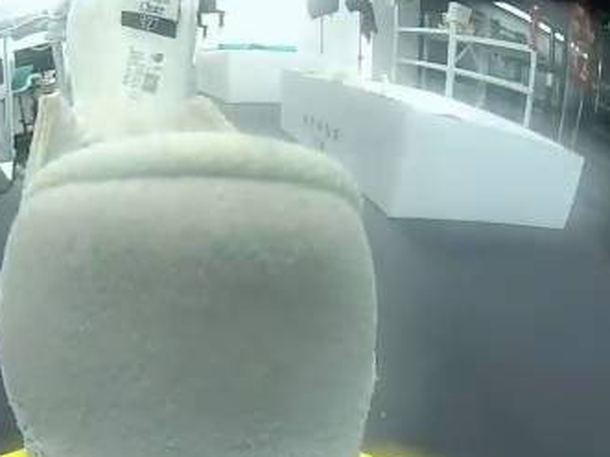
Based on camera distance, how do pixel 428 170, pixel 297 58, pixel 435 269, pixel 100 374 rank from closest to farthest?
pixel 100 374
pixel 435 269
pixel 428 170
pixel 297 58

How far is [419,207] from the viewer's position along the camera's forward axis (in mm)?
352

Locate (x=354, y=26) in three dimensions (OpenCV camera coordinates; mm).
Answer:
(749, -2463, 4310)

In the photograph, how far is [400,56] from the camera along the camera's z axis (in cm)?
454.5

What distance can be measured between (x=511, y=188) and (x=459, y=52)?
4.043 m

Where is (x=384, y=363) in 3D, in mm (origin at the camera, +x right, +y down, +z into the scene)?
(41, 63, 180)

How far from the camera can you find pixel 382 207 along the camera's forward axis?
35.9cm

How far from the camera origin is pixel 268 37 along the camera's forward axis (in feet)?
13.277

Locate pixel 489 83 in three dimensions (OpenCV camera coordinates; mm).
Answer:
(1975, -1539, 3529)

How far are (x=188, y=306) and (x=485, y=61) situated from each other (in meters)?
4.400

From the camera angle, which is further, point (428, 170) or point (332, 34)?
point (332, 34)

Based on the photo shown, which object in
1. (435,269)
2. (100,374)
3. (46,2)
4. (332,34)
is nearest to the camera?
(100,374)

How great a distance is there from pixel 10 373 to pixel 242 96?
3.269 feet

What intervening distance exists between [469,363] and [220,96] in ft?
3.197

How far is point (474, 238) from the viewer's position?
1.120 feet

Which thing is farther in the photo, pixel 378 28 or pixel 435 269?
pixel 378 28

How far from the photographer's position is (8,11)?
1.174m

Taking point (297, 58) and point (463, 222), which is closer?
point (463, 222)

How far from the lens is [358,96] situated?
381mm

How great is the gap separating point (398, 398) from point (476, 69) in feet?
14.073

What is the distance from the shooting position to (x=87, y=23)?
0.141 metres

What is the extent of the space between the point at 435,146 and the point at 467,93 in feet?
13.696

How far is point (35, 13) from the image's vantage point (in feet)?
4.029
